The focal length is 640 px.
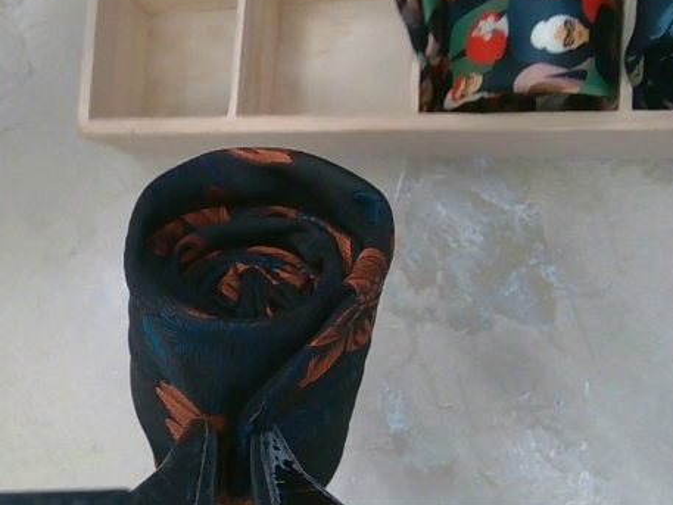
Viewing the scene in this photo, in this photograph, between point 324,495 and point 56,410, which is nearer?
point 324,495

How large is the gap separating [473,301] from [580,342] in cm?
4.8

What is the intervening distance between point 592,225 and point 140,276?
0.219 meters

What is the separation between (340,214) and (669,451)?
203mm

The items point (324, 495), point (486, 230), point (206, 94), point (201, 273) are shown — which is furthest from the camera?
point (206, 94)

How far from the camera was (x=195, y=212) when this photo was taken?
0.555 feet

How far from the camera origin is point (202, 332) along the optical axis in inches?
5.20

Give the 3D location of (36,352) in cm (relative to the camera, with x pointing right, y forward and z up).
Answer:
(-17.4, 34.8, -5.8)

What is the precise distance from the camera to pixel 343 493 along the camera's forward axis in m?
0.309

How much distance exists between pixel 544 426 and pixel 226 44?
0.794 feet

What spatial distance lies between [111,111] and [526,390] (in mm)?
240

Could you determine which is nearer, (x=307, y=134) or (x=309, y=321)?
(x=309, y=321)

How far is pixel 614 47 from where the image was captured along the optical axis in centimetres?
23.5

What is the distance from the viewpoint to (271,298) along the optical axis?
0.154 m

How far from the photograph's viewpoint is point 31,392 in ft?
1.139

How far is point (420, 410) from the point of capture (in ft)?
1.002

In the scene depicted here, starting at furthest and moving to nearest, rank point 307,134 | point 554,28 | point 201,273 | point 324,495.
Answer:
point 307,134
point 554,28
point 201,273
point 324,495

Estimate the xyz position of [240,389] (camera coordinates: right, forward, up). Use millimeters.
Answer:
(-21, 134, -29)

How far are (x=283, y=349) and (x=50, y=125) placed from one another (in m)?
0.285

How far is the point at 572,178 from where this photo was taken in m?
0.299

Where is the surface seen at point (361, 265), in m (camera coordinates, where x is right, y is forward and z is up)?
(0.005, 0.152, -0.003)

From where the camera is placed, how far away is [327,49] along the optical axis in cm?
32.3
